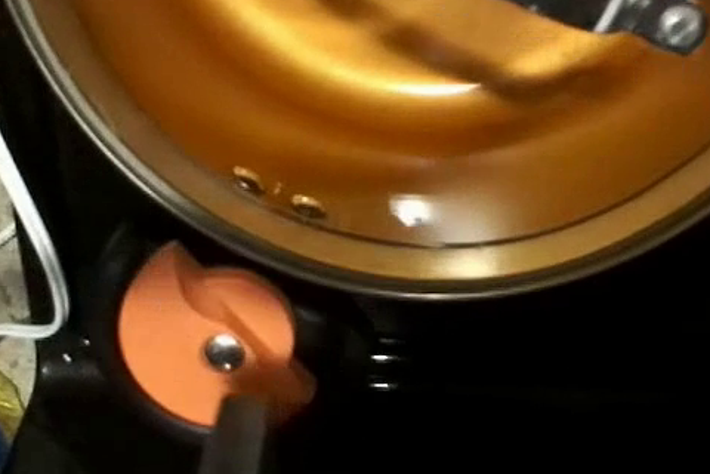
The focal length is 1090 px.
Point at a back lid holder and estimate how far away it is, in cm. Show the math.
Pixel: (188, 332)
Edges: (118, 308), (314, 388)
Size in pixels = √((314 - 118)² + (388 - 308)²) = 212 px
True size ≈ 6.2 cm
Depth = focal length · true size / size in pixels = 1090 · 6.2 / 212 = 31.9 cm
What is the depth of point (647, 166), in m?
0.34
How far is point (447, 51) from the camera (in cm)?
41.8
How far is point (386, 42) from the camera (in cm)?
41.6
